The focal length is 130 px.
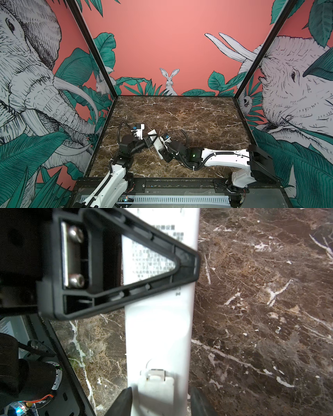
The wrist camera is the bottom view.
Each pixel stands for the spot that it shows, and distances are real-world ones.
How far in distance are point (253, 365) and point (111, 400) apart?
0.800 feet

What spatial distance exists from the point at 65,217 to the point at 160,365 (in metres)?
0.093

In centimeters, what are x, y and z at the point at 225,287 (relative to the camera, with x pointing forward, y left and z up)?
(28.3, -12.2, 4.7)

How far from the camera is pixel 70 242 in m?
0.065

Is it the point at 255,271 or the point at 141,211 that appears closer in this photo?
the point at 141,211

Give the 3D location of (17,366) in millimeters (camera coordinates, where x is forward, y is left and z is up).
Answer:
(175, 216, -74)

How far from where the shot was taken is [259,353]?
216 millimetres

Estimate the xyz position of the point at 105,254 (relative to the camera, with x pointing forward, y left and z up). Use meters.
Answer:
(0.084, 0.039, 0.034)

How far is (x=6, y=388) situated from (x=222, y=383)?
1.005 feet

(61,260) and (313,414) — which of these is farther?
(313,414)

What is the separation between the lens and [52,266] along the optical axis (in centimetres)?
6.3

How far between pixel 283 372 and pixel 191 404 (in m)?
0.195

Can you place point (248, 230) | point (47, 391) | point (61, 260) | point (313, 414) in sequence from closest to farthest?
point (61, 260)
point (313, 414)
point (47, 391)
point (248, 230)

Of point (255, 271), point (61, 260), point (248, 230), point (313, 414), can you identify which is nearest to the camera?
point (61, 260)

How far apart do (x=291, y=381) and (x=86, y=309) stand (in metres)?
0.272

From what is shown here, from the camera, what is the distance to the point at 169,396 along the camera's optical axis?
3.54 inches

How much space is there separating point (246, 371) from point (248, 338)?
51 mm

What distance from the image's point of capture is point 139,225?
2.94 inches

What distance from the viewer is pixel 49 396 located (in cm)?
22.4

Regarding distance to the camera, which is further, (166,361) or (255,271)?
(255,271)

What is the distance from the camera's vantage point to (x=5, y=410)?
0.238m

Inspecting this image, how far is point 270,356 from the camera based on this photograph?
21.1 cm

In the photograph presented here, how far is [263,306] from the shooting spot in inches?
9.85
